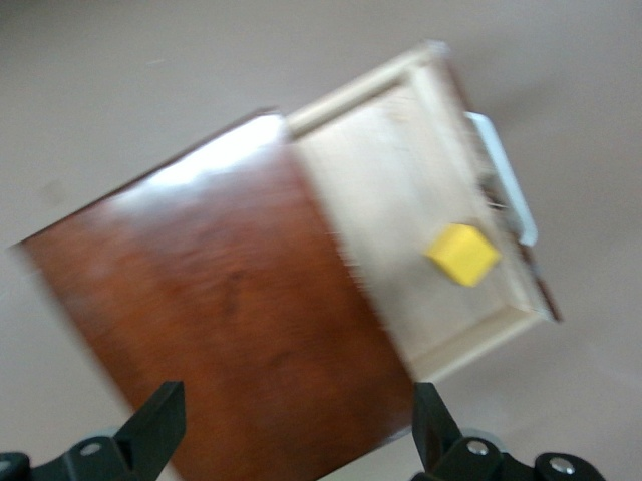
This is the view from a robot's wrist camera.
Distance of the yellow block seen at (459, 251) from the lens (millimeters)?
426 mm
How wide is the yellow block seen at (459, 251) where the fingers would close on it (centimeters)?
6 cm
